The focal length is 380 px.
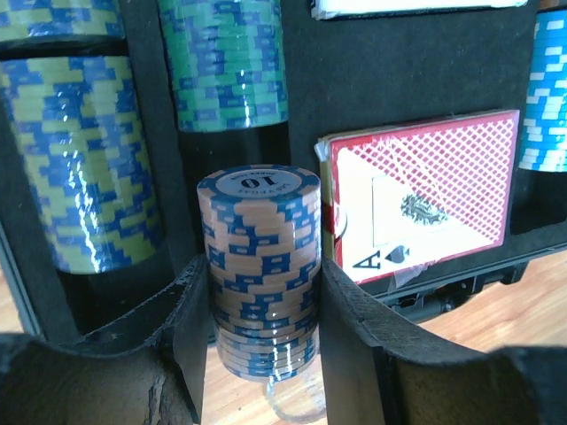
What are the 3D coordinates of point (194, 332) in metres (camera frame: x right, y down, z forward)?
(-0.020, 0.026, 0.083)

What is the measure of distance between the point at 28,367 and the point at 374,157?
0.14 meters

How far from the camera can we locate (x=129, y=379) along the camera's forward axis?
0.05m

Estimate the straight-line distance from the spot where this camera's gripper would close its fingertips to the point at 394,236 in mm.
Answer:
57

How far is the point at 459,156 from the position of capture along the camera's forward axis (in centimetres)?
16.4

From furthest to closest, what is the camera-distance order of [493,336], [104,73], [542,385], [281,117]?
1. [493,336]
2. [281,117]
3. [104,73]
4. [542,385]

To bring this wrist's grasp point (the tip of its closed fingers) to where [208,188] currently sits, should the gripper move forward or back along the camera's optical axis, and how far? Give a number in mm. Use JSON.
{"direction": "back", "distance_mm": 32}

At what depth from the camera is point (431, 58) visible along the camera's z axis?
0.15m

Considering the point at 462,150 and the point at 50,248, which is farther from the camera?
the point at 462,150

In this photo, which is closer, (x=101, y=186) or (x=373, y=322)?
(x=373, y=322)

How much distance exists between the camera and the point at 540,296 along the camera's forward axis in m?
0.31

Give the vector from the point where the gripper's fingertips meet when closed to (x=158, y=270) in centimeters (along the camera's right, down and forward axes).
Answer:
(-4.6, 0.5, 0.9)

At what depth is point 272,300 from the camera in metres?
0.12

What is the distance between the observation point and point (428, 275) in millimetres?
191

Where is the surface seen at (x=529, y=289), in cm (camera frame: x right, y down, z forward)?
(19.1, 6.0, 30.1)

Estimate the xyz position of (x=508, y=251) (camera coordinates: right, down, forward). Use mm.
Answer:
(118, 21, 204)

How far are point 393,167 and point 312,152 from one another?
1.32 inches

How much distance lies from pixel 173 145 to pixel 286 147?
43 millimetres

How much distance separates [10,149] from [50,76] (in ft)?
0.11

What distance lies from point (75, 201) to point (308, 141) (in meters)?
0.09

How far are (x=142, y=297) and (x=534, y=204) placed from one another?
216mm

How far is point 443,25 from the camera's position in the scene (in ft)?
0.50

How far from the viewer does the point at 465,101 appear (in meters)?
0.17

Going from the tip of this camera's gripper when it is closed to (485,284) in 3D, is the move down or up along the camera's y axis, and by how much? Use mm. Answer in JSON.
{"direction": "down", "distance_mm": 22}

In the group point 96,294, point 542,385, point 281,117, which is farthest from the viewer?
point 96,294

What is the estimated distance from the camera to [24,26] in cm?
9.8

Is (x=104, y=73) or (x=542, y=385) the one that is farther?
(x=104, y=73)
